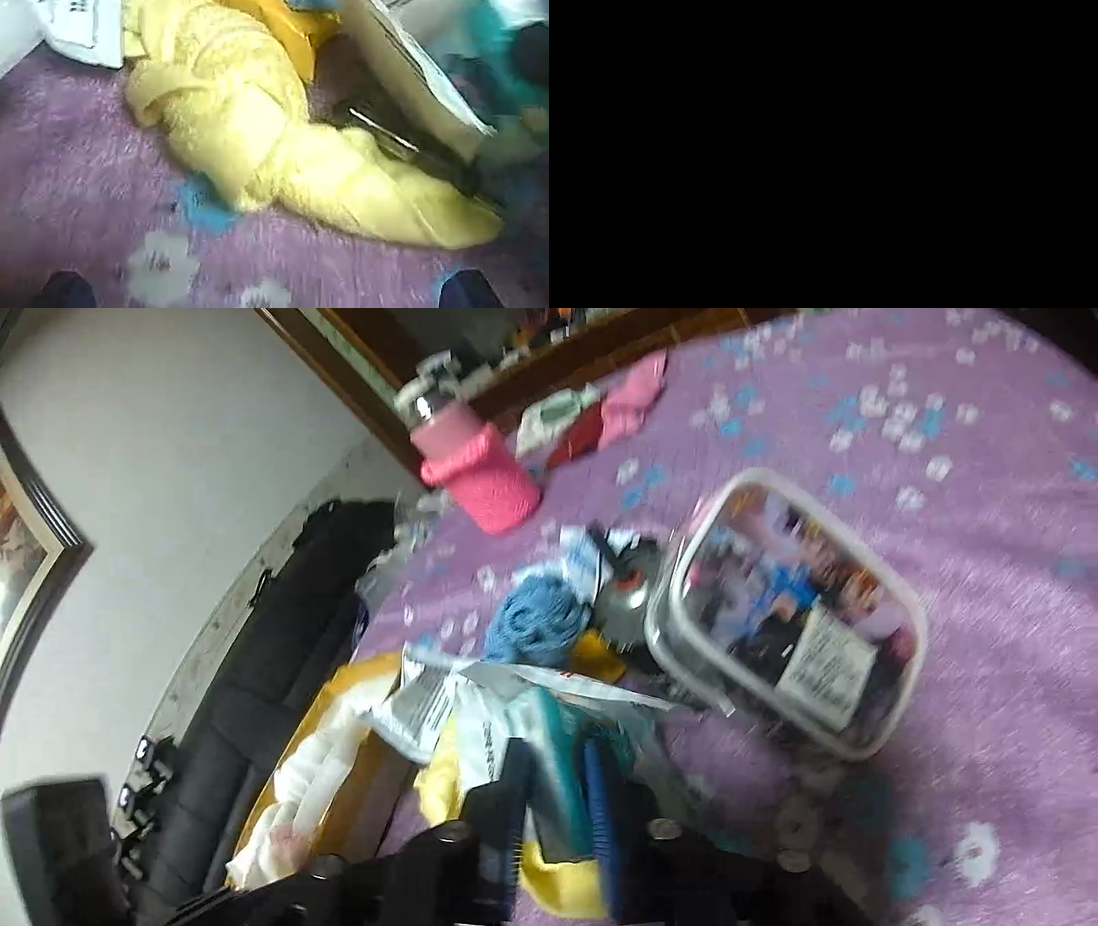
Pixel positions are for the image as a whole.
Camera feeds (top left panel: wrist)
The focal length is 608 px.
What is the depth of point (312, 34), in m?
0.227
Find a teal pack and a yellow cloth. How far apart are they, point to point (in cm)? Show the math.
Teal pack: pixel (503, 65), depth ~ 17.4 cm
Yellow cloth: pixel (267, 124), depth ~ 18.2 cm
Gap across the image ~ 7.4 cm
Depth gap = 18.2 - 17.4 = 0.8 cm
Straight-line distance = sqrt(gap across the image**2 + depth gap**2) = sqrt(7.4**2 + 0.8**2) = 7.4 cm
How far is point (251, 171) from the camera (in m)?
0.185
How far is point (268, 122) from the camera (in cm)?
18.2
